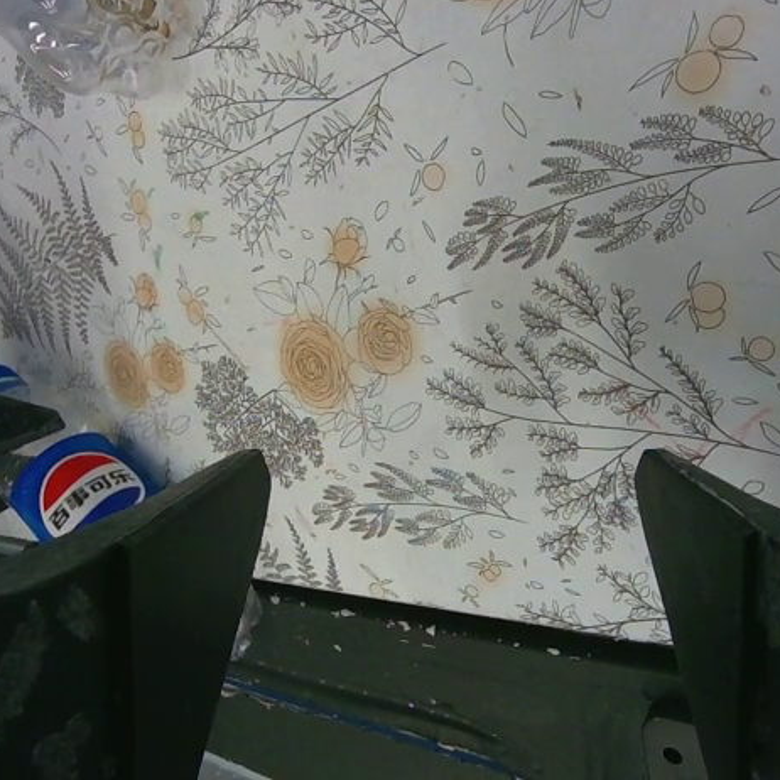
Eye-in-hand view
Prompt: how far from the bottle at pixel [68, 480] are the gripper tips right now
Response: approx. 27.7 cm

